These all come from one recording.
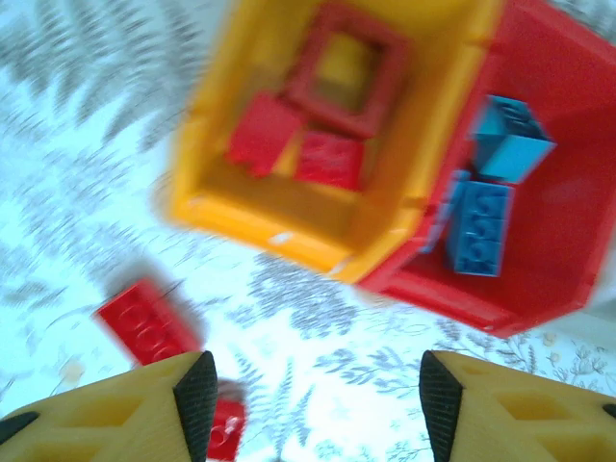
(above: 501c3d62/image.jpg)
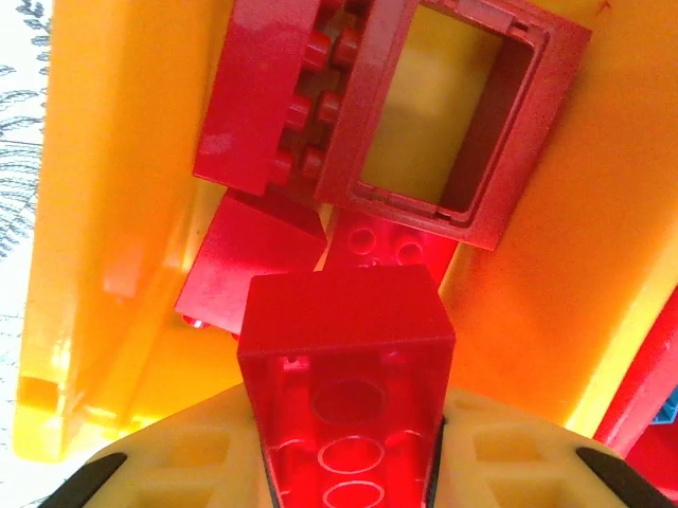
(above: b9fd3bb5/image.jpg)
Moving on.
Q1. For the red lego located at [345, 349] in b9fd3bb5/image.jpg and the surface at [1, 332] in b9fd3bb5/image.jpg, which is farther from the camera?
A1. The surface at [1, 332] in b9fd3bb5/image.jpg.

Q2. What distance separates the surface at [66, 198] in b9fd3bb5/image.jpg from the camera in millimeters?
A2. Approximately 62 millimeters.

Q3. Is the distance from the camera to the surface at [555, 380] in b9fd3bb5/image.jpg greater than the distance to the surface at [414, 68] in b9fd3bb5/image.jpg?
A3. No.

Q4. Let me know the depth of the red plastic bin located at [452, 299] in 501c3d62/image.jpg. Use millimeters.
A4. Approximately 240 millimeters.

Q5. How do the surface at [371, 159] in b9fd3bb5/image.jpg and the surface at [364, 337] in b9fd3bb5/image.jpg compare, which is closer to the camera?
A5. The surface at [364, 337] in b9fd3bb5/image.jpg.

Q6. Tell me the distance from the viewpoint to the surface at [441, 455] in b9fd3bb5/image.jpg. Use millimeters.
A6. Approximately 62 millimeters.

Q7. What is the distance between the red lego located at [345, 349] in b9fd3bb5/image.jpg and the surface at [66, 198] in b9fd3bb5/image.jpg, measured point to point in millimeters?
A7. Approximately 48 millimeters.

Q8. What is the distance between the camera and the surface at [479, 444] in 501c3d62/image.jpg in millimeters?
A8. Approximately 62 millimeters.

